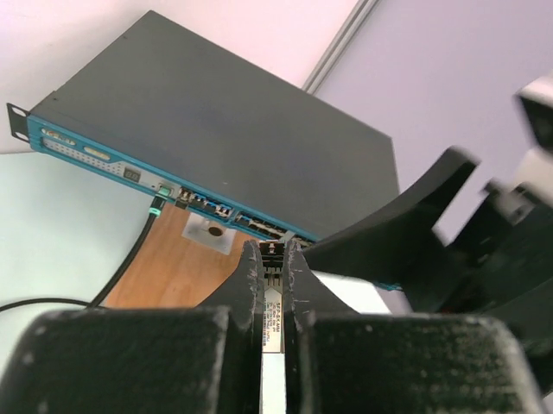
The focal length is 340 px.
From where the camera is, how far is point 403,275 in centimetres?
23.7

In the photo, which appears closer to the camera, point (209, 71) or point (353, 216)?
point (353, 216)

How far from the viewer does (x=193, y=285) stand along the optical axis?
0.602m

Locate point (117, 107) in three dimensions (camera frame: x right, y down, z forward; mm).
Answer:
(-171, -108, 354)

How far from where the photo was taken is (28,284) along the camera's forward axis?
48.7 cm

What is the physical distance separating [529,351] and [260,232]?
0.294 metres

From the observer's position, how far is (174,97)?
40.3 cm

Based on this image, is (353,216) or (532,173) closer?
(532,173)

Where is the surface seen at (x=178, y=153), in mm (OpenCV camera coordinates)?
(-108, -61, 361)

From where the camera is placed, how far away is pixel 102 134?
12.85 inches

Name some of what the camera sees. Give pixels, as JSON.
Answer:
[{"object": "plug", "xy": [273, 297]}]

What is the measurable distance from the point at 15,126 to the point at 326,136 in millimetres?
380

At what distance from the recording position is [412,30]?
0.764 meters

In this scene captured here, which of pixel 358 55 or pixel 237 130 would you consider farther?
pixel 358 55

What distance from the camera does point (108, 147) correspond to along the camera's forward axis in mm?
323

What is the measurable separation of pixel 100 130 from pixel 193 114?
11.0 cm

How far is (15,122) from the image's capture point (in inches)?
12.08

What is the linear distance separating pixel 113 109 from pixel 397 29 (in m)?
0.706
